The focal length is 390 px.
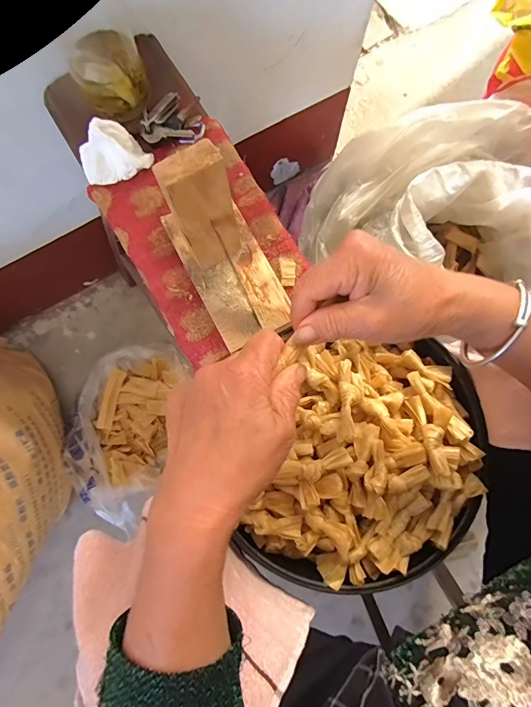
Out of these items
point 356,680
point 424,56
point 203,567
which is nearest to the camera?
point 203,567

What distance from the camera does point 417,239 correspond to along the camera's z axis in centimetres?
56.8

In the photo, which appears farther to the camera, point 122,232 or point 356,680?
point 122,232

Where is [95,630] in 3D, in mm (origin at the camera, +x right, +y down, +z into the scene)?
(-133, 218, 307)

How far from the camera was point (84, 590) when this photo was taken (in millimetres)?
336

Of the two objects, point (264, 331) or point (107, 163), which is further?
point (107, 163)

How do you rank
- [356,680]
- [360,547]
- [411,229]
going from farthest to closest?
[411,229], [360,547], [356,680]

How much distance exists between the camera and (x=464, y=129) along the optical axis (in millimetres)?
567

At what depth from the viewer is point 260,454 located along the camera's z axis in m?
0.220

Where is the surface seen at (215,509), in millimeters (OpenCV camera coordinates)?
(-27, 84, 210)

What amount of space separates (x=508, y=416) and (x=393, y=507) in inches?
5.45

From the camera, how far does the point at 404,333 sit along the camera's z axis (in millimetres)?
235

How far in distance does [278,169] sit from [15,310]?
0.623 metres

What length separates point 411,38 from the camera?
0.990m

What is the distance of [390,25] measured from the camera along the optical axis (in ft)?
3.295

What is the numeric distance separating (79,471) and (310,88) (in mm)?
756

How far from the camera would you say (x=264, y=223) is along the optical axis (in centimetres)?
38.8

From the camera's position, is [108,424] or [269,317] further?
[108,424]

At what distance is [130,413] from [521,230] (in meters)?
0.712

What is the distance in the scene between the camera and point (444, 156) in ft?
2.042

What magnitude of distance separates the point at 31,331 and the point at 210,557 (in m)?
0.782

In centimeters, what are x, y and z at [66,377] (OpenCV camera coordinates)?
(-41.4, 5.0, 81.1)

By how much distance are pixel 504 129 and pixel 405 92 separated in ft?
1.561
